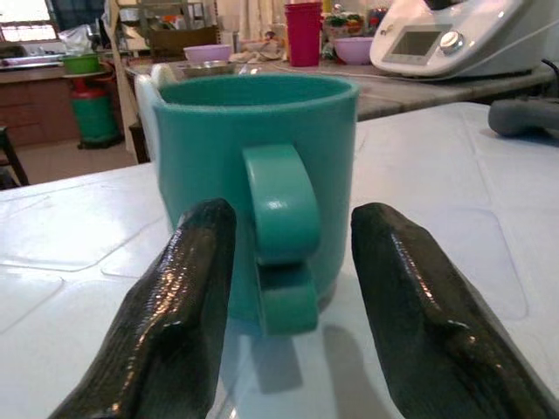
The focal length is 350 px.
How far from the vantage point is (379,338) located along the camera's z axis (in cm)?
8.1

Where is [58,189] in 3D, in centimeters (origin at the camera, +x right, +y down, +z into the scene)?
(-19.8, -1.3, 32.1)

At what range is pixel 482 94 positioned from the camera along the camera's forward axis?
612 mm

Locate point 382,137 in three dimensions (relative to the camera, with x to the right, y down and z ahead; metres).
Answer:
(0.123, -0.078, 0.411)

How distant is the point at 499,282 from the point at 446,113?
0.380m

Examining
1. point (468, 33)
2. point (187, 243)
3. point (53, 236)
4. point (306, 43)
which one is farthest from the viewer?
point (306, 43)

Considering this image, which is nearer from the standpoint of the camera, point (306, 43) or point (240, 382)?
point (240, 382)

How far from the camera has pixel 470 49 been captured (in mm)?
594

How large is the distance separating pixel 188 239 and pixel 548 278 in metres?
0.188

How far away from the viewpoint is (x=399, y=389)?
71mm

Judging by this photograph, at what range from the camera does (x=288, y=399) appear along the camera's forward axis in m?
0.123

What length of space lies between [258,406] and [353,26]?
109.9 centimetres

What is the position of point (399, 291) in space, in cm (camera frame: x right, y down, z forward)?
(2.4, 1.7, 6.9)

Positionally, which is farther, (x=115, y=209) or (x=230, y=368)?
(x=115, y=209)

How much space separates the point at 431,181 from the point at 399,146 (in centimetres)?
9.7

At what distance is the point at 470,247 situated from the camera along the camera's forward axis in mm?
204

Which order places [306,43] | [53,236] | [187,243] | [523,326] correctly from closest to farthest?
[187,243], [523,326], [53,236], [306,43]

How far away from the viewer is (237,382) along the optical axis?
131 mm

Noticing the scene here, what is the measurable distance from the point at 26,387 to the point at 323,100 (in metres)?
0.155

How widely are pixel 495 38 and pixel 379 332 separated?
2.266ft

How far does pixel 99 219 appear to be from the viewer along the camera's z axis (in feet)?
0.857

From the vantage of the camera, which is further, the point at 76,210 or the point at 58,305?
the point at 76,210

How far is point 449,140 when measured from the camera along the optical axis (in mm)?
383
